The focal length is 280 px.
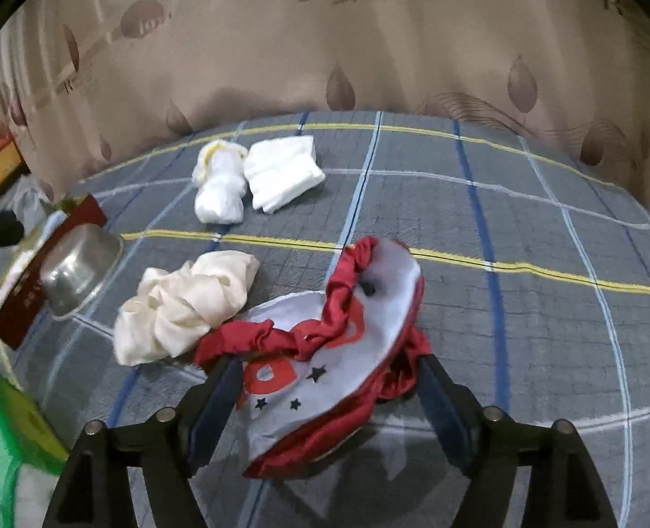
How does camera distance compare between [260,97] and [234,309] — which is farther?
[260,97]

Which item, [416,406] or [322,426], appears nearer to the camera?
[322,426]

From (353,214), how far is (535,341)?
0.527 ft

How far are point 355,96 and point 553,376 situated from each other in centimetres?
38.9

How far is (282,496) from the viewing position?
0.089m

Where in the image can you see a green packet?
(2,425)

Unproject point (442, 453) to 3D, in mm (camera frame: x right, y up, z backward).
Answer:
(52, -82, -93)

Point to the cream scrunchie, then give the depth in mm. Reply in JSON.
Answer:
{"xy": [186, 308], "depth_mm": 133}

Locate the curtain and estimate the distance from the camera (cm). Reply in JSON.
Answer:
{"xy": [375, 47], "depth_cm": 27.9}

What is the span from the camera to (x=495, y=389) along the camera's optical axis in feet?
0.358

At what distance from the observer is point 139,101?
37.5 cm

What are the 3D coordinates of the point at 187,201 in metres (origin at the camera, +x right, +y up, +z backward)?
(-0.152, 0.071, -0.276)

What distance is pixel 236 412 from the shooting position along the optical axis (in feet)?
0.388

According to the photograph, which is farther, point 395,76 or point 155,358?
point 395,76

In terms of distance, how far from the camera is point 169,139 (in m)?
0.436

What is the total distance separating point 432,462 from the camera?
0.091 meters

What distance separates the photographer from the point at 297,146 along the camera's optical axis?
26.4cm

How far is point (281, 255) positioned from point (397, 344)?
0.118 meters

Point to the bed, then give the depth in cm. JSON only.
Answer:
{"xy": [533, 231], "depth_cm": 18.4}

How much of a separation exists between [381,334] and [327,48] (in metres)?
0.376

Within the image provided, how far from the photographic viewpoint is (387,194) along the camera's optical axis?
0.232 metres
